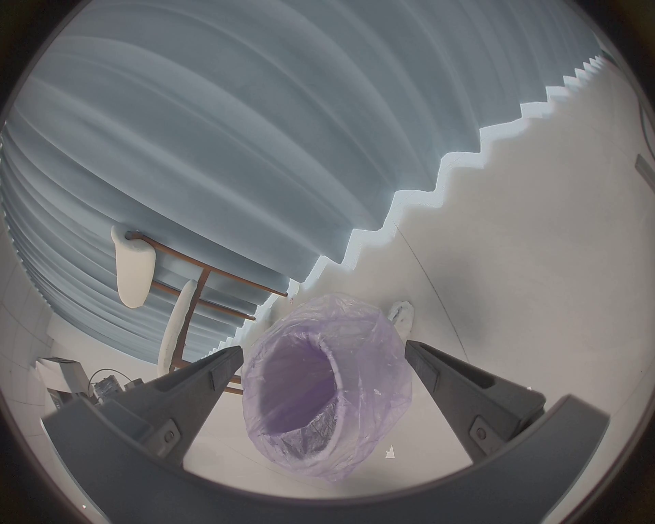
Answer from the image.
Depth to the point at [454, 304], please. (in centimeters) About 32.1 cm from the camera.
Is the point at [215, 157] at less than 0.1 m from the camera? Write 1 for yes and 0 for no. 0
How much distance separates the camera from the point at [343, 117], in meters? Close to 0.350 m.
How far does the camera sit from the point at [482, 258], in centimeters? Estimated at 29.8 cm.
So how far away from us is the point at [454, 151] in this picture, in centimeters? Close to 42.3 cm.
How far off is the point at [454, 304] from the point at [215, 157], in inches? The distance is about 25.1 in.
